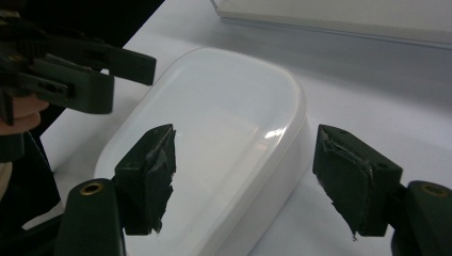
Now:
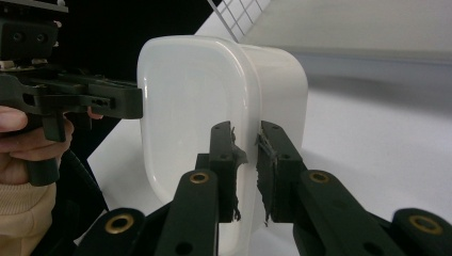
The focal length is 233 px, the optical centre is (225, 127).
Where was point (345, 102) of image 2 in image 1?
[338, 89]
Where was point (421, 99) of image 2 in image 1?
[429, 92]
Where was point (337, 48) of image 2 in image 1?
[333, 21]
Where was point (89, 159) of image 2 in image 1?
[41, 137]
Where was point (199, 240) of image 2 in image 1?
on the gripper
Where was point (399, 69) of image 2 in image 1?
[404, 53]
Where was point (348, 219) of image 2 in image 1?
on the gripper
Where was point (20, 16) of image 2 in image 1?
out of view
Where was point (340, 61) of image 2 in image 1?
[335, 38]
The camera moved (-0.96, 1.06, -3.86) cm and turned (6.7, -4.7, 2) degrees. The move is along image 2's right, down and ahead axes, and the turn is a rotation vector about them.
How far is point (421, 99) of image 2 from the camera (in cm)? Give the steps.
In image 1: (429, 92)
Lens distortion: small
With the camera's turn undone = (429, 92) rotated by (-6.7, 4.7, -2) degrees = (461, 110)
Disparity in x = 461 - 421 = 40 px
Pixels from centre = 461 - 225 = 236 px
Depth = (focal length × move right - pixels from centre × move ahead) / disparity = (233 × (-0.96) - 236 × (-3.86)) / 40 = (-223.68 - (-910.96)) / 40 = 687.28 / 40 = 17.2 cm
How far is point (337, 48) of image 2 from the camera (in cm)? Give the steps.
In image 1: (333, 21)
Lens distortion: small
With the camera's turn undone = (333, 21) rotated by (-6.7, 4.7, -2) degrees = (348, 45)
Disparity in x = 348 - 337 = 11 px
Pixels from centre = 348 - 225 = 123 px
Depth = (focal length × move right - pixels from centre × move ahead) / disparity = (233 × (-0.96) - 123 × (-3.86)) / 11 = (-223.68 - (-474.78)) / 11 = 251.1 / 11 = 22.8 cm
